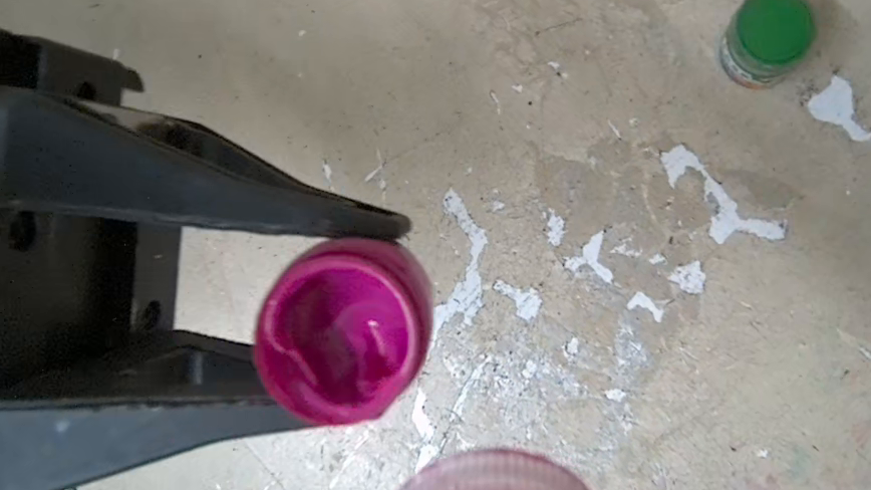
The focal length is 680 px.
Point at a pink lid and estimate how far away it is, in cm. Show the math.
Position in the image: (345, 308)
Edge pixels: (259, 316), (427, 345)
Size in the image = √((427 − 259)² + (345 − 316)²) = 170 px
Physical size ≈ 3.0 cm
Distance = focal length × physical size / size in the image = 680 × 3.0 / 170 = 12.0 cm
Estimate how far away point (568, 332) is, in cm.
31.0
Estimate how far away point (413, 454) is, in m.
0.312
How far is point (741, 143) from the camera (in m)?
0.310
